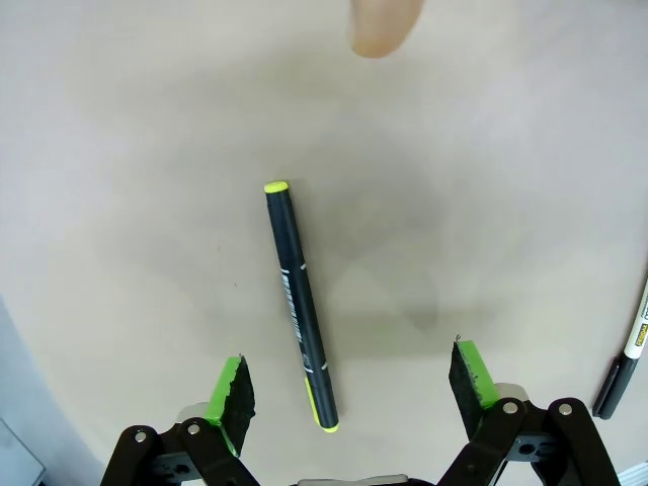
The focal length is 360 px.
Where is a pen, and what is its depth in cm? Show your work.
Location: (277, 194)
Edges: (290, 309), (313, 304)
Apparent span = √((313 − 290)² + (309 − 304)²) = 24 px
Real span ≈ 1.0 cm
Depth = focal length × real span ÷ apparent span = 360 × 1.0 ÷ 24 = 15.0 cm
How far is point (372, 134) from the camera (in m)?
0.132
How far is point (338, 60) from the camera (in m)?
0.121
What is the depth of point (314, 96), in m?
0.128
